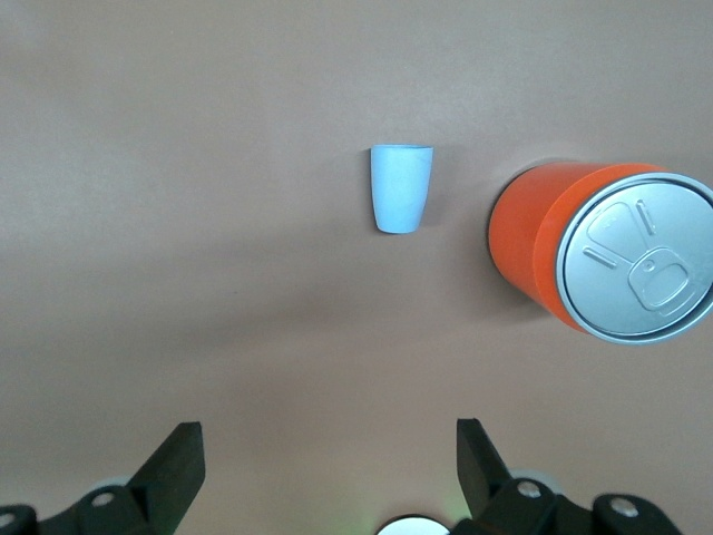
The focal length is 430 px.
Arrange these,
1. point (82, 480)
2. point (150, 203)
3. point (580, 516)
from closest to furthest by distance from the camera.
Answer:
point (580, 516) → point (150, 203) → point (82, 480)

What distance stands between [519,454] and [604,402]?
15.1 cm

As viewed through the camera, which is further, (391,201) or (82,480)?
(82,480)

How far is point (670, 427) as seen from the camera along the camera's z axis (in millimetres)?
660

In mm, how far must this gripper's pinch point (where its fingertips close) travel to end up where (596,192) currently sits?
341

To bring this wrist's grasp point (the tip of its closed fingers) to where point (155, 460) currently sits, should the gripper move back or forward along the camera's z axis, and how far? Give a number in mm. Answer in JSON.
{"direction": "back", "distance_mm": 33}

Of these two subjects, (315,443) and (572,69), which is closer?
(572,69)

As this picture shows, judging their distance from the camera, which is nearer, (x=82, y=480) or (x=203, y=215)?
(x=203, y=215)

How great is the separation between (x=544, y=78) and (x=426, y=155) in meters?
0.19

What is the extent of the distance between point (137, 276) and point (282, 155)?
27.0 cm

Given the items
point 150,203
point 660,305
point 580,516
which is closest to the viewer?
point 580,516

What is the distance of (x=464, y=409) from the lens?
657 mm

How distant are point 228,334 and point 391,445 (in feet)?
1.00

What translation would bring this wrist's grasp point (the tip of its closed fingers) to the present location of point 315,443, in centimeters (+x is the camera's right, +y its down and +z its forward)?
(-5.7, 21.3, 51.0)

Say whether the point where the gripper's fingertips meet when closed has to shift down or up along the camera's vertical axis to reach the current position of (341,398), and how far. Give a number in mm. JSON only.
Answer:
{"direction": "down", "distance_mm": 136}

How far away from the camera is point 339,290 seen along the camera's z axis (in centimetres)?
61.1

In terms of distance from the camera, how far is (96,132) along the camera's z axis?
559 mm

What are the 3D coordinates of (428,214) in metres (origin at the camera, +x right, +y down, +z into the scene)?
(0.093, -0.074, 0.584)

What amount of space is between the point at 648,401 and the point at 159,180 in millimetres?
781

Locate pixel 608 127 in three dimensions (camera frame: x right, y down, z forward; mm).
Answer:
(322, -183, 552)

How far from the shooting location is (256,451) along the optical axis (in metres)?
0.68

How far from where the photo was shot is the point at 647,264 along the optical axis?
399mm

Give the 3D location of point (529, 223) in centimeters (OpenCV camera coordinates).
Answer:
(18.0, -4.8, 45.5)

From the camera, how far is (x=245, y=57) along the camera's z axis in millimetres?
535

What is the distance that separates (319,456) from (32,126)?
0.62 metres

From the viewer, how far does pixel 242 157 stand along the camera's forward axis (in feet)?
1.86

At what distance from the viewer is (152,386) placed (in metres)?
0.65
